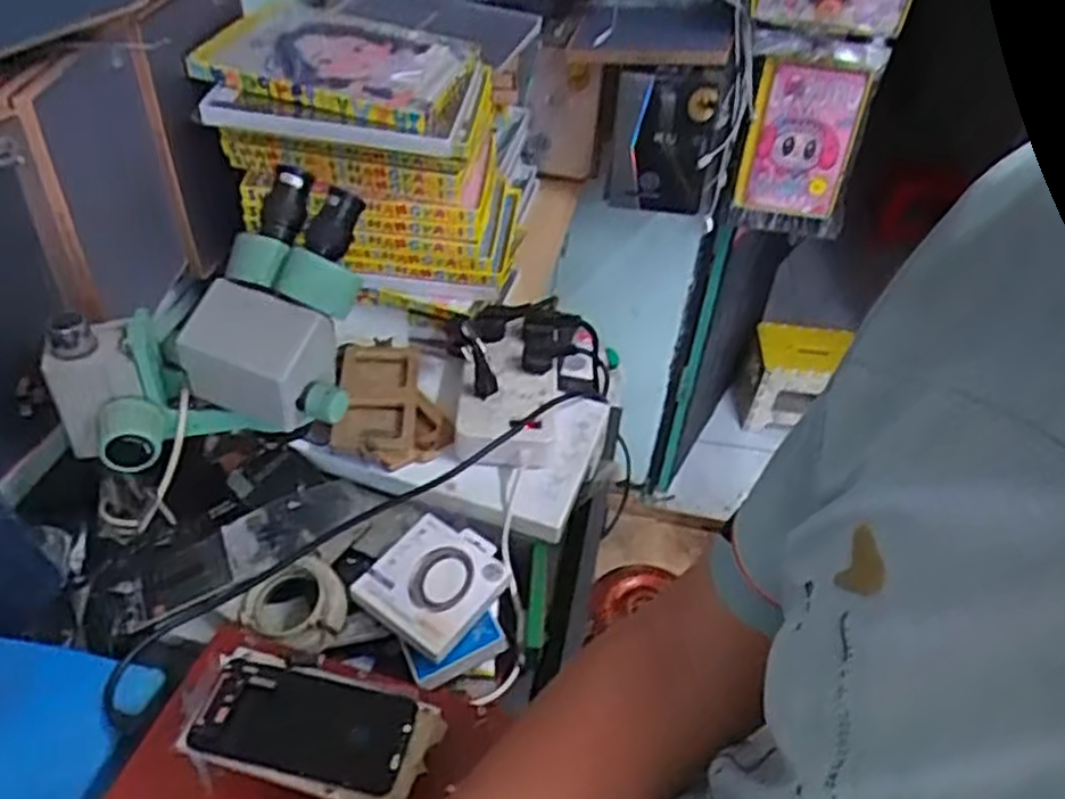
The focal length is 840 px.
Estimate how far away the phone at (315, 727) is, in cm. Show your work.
Opposite edges: (207, 703), (405, 756)
Real span across the view ≈ 14.2 cm
Apparent span = sqrt((405 - 207)^2 + (756 - 703)^2) = 205 px
Distance from the camera = focal length * real span / apparent span = 840 * 14.2 / 205 = 58.2 cm
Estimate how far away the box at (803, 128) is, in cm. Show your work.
Opposite edges: (822, 64), (787, 215)
Real span across the view ≈ 23.3 cm
Apparent span = sqrt((822 - 787)^2 + (215 - 64)^2) = 155 px
Distance from the camera = focal length * real span / apparent span = 840 * 23.3 / 155 = 126.3 cm
